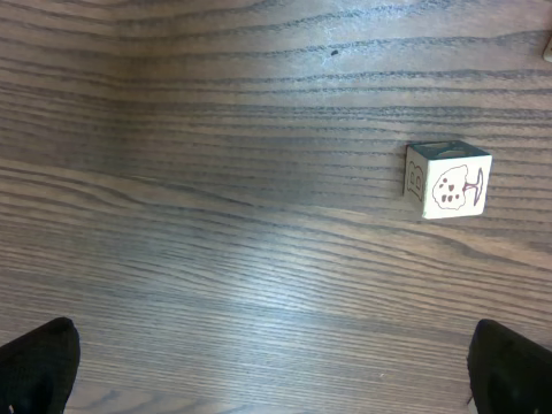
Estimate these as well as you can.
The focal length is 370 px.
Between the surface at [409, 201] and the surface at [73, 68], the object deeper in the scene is the surface at [409, 201].
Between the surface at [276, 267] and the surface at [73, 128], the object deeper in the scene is the surface at [276, 267].
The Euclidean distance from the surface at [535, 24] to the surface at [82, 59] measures 21.8 cm.
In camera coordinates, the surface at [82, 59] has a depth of 17.6 cm.
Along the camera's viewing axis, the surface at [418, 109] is 19.3 cm out.
